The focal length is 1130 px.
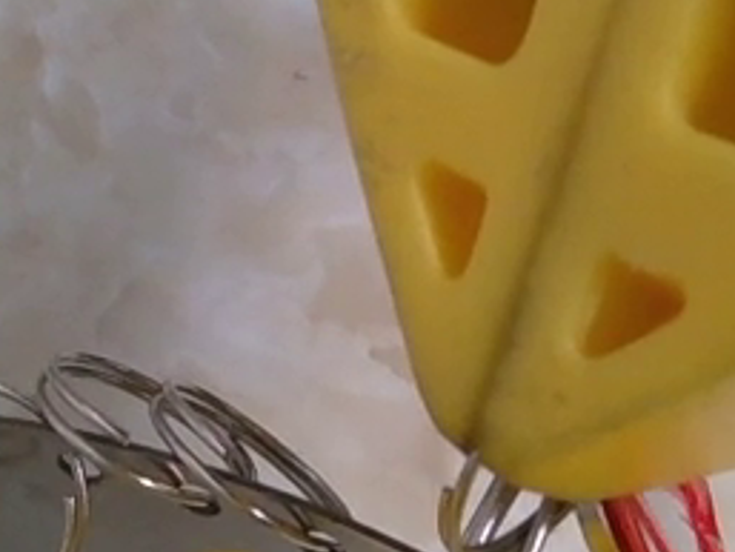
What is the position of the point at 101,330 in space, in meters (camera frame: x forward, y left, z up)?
(0.264, 0.062, -0.012)

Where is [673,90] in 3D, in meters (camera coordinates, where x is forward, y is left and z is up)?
(0.054, -0.015, 0.009)

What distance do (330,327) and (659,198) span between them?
0.217 meters

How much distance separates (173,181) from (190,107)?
0.088ft

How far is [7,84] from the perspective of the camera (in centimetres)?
30.7

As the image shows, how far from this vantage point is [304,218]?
288 mm

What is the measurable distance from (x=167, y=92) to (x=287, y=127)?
3.5cm

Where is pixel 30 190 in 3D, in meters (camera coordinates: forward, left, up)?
(0.286, 0.087, 0.022)

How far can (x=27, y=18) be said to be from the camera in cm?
32.3

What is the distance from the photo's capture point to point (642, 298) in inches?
2.31

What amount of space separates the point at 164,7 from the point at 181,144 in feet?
0.182

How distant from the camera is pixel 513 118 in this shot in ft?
0.197

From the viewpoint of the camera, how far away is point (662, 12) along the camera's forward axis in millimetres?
54

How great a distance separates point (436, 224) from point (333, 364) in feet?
0.658

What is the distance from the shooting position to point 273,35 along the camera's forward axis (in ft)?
1.069

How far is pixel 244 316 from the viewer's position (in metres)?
0.269

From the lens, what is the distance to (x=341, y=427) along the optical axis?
0.255m

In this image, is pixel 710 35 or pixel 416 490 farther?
pixel 416 490

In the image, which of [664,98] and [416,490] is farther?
[416,490]
